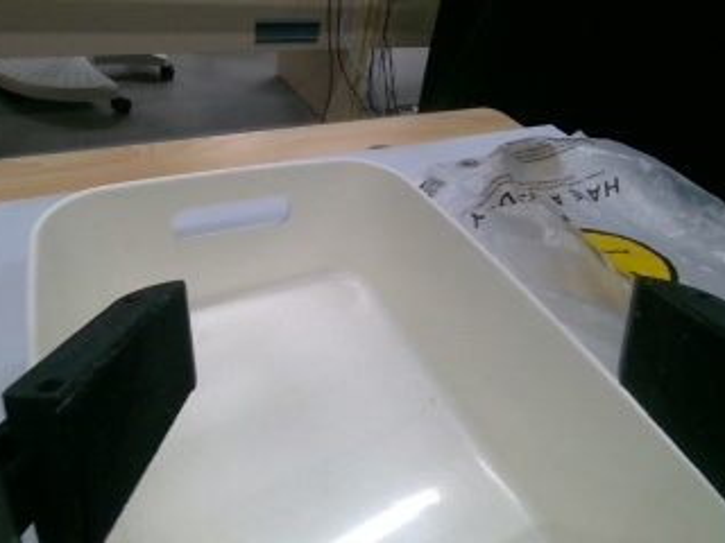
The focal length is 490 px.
need distance the point at (386,351) to the bin near (329,374)
4 centimeters
How far from the camera would you say the bin near (329,374) is?
29 centimeters
Could you estimate how far the point at (227,256) is from the camera?
30 centimeters
need distance the point at (227,256) to the point at (282,87)
189 centimeters
